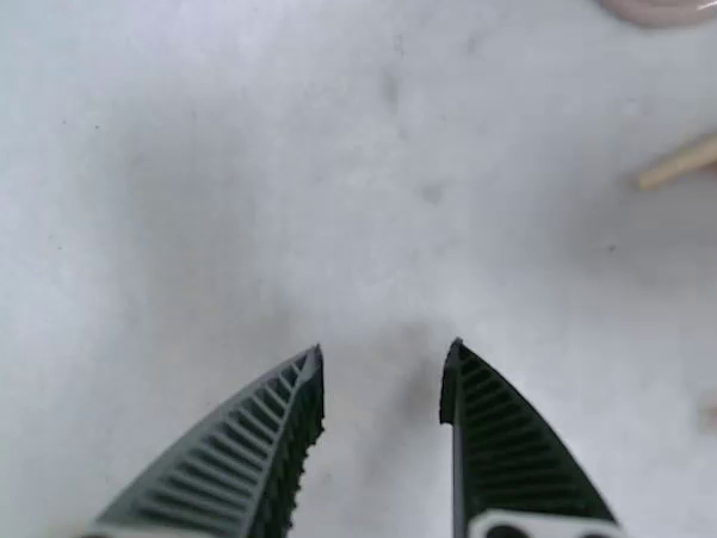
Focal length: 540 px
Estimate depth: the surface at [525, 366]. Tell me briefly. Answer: The surface at [525, 366] sits about 14.3 centimeters away.
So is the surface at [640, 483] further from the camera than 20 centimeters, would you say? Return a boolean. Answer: False
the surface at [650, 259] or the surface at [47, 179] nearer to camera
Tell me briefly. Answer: Going with the surface at [650, 259].
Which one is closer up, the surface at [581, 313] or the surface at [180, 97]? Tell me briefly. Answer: The nearer one is the surface at [581, 313].
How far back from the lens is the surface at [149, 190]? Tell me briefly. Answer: About 17.6 centimeters from the camera.
